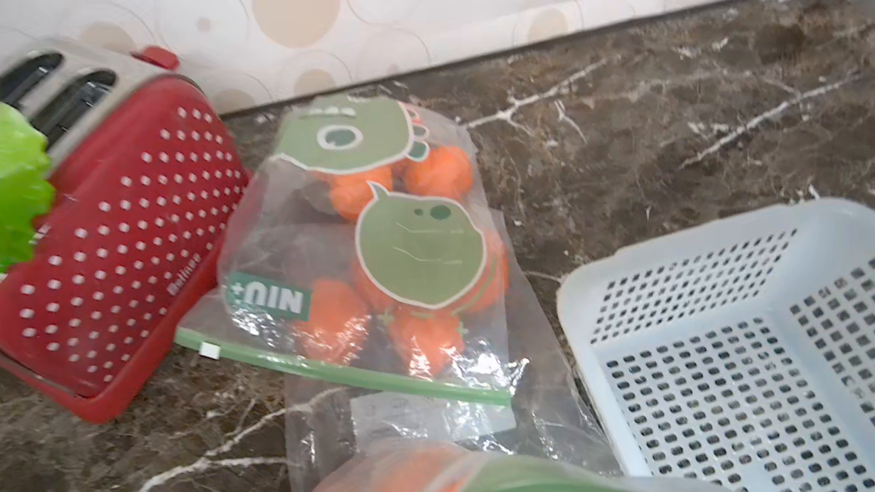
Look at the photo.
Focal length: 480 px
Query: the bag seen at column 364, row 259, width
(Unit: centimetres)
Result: Approximately 23.3 centimetres.
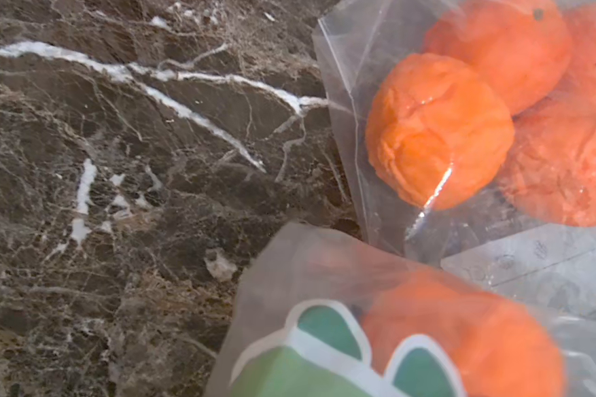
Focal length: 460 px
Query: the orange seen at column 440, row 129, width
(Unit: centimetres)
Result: Approximately 6.8 centimetres.
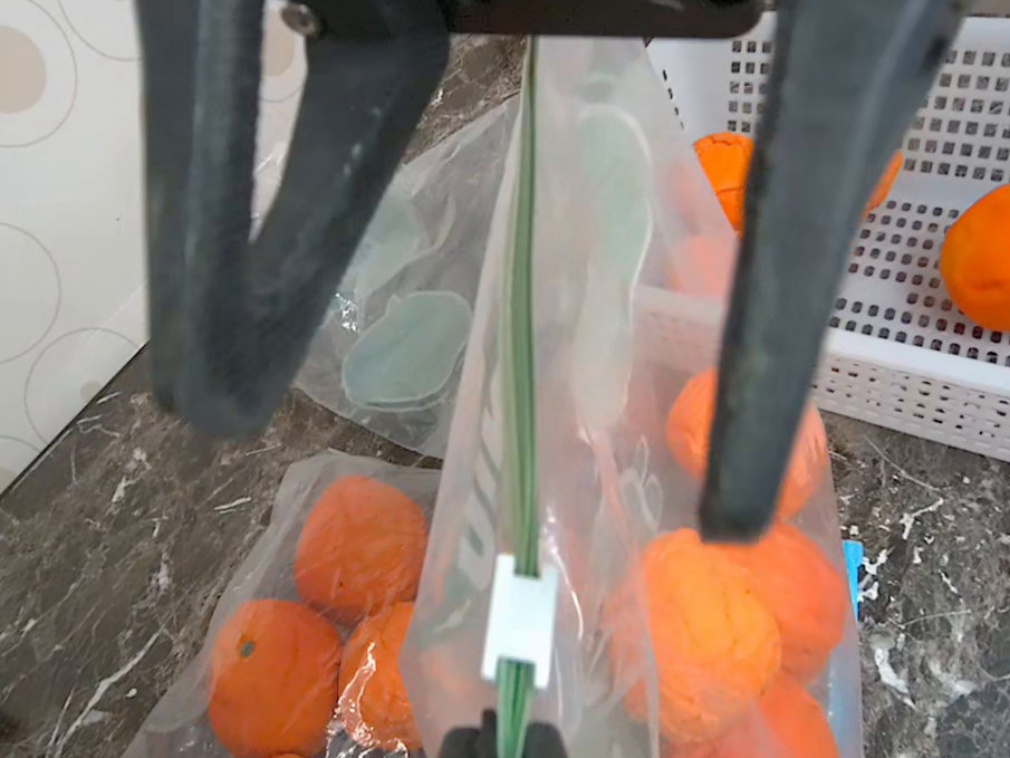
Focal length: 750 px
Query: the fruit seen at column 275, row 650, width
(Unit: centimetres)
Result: Approximately 6.0 centimetres.
